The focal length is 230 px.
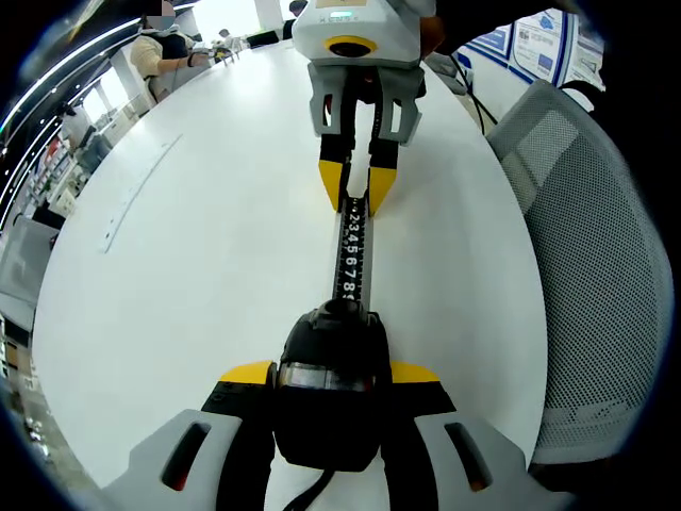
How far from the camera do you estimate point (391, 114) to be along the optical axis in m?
0.140

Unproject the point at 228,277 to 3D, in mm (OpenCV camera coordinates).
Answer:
(-98, 16, 189)

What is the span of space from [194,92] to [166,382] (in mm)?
970

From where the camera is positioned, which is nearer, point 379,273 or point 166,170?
point 379,273

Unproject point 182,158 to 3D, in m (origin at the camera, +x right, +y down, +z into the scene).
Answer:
(-0.272, -0.181, 0.303)

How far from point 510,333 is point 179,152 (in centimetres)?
54.8

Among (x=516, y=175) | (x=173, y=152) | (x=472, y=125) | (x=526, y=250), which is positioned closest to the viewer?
(x=526, y=250)

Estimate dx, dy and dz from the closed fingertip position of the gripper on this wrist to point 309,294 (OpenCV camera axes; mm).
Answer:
(-25, -31, 62)

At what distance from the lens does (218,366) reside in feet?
0.502

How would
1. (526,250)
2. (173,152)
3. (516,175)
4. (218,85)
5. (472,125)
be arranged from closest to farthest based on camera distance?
(526,250) < (516,175) < (472,125) < (173,152) < (218,85)

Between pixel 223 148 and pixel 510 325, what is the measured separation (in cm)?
42.6

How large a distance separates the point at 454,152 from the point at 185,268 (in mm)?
354

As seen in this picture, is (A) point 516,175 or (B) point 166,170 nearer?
(A) point 516,175

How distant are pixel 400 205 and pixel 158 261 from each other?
0.278 m

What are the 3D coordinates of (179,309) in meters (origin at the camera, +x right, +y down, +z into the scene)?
(-0.152, 0.048, 0.178)

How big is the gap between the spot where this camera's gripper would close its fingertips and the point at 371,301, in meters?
0.066

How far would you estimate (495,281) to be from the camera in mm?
168

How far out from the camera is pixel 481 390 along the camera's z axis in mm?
129

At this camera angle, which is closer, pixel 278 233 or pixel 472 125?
pixel 278 233

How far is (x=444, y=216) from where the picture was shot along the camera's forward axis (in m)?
0.202

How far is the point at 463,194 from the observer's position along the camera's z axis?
21.3 cm

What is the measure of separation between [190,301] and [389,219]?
0.671 ft

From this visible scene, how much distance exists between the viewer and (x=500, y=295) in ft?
0.530

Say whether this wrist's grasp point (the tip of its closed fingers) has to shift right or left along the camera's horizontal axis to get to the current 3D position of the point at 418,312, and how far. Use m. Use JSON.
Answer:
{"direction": "right", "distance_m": 0.061}

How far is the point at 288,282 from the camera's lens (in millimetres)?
183

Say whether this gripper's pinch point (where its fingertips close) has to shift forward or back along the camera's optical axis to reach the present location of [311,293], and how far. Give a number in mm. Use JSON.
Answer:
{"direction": "forward", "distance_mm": 62}

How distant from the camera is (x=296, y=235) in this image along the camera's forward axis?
0.667 feet
